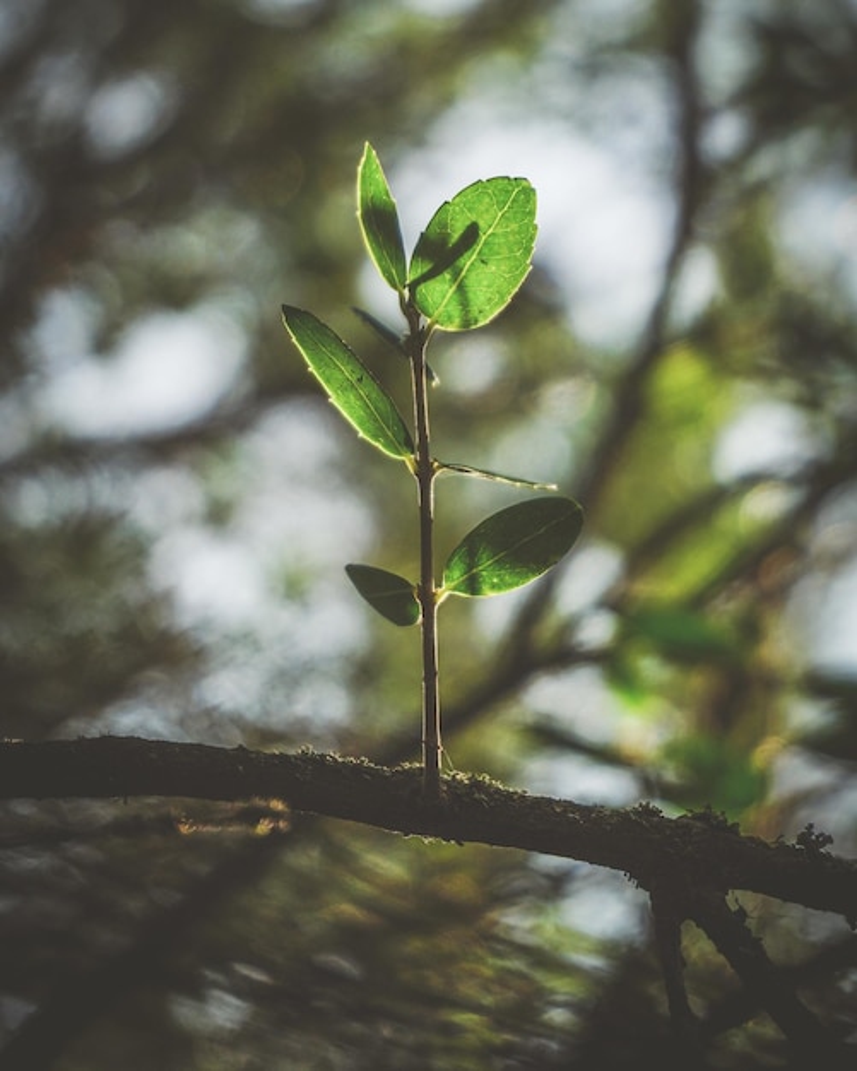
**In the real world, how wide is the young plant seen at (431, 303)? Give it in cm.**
3.2 cm

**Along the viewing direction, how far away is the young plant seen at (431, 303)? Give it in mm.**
167 mm

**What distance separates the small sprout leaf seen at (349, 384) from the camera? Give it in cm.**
16.6 cm

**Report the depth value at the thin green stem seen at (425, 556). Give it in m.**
0.160 m

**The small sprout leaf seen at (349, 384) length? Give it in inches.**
1.0 in

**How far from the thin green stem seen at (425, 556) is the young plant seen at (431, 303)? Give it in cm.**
3.3 cm

